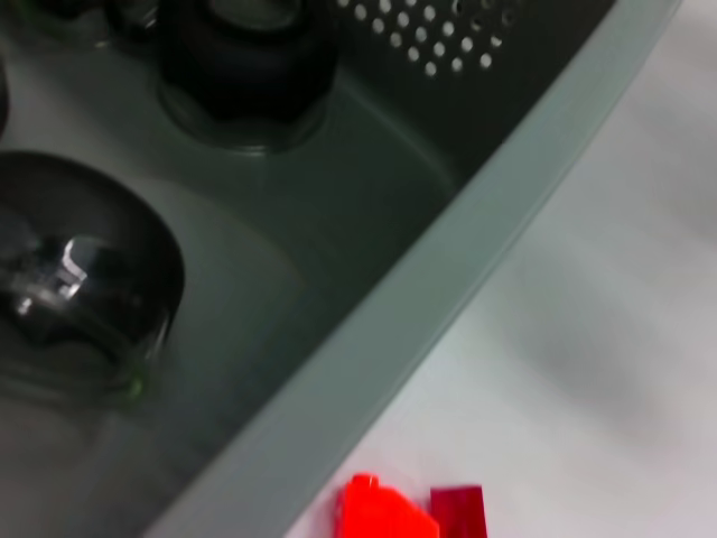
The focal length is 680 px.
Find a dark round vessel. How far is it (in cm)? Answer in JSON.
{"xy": [241, 57], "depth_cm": 25.5}
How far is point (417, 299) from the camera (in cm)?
8.9
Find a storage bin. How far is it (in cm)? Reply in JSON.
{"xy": [447, 240], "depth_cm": 9.5}
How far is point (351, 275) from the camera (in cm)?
26.8
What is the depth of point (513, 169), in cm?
10.4
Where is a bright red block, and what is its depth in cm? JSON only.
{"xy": [381, 510], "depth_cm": 21.6}
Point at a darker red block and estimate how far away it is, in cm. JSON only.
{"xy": [459, 512], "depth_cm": 22.6}
